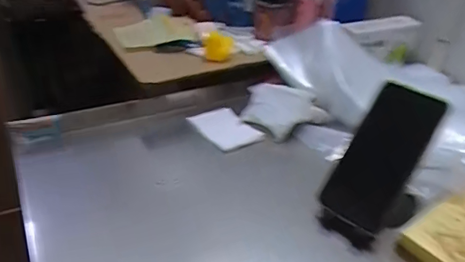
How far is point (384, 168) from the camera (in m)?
0.440
